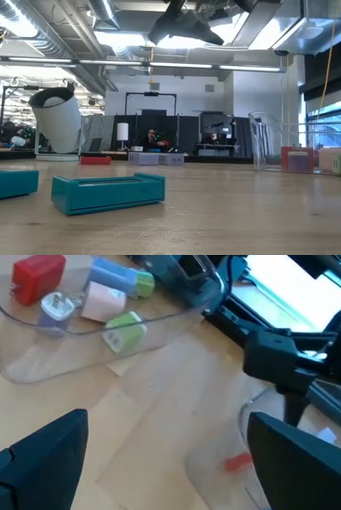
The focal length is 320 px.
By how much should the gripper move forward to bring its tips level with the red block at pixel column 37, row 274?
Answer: The red block at pixel column 37, row 274: 258 mm.
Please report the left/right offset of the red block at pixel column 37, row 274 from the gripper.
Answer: I'd say 117 mm to the left.
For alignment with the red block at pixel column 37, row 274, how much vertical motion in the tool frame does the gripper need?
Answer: Roughly 34 mm up.
